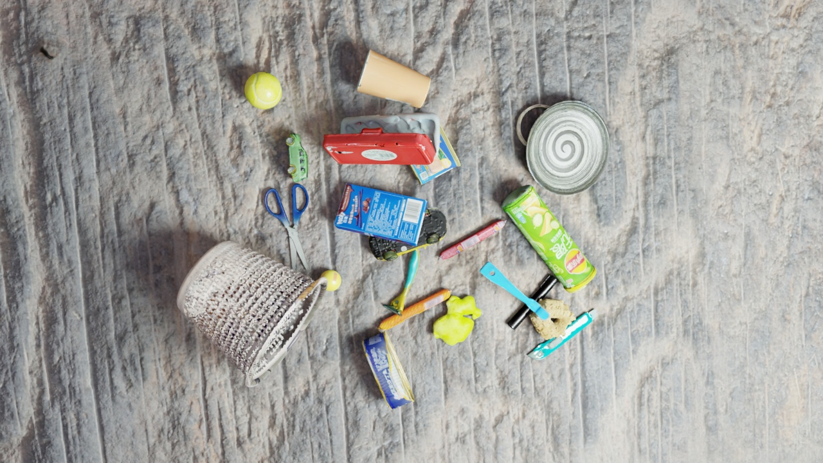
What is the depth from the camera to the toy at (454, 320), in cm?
115.0
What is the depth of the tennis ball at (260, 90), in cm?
106.0
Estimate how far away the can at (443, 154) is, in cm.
110.0
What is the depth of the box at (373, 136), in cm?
105.0
